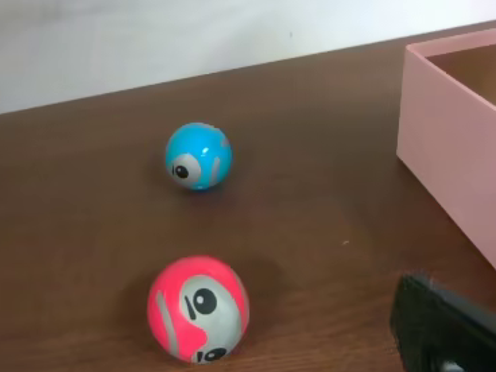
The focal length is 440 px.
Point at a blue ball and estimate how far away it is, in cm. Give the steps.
Position in the image: (197, 146)
Edge pixels: (199, 123), (199, 189)
Size in the image = 189 - 123 = 66 px
True size ~ 5.7 cm
Depth = focal length * true size / size in the image = 440 * 5.7 / 66 = 38.0 cm
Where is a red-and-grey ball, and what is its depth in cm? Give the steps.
Position in the image: (197, 312)
Edge pixels: (147, 310), (248, 310)
Size in the image = 248 - 147 = 101 px
True size ~ 5.6 cm
Depth = focal length * true size / size in the image = 440 * 5.6 / 101 = 24.4 cm
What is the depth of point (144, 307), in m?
0.30
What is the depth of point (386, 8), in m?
0.59
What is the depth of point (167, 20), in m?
0.58
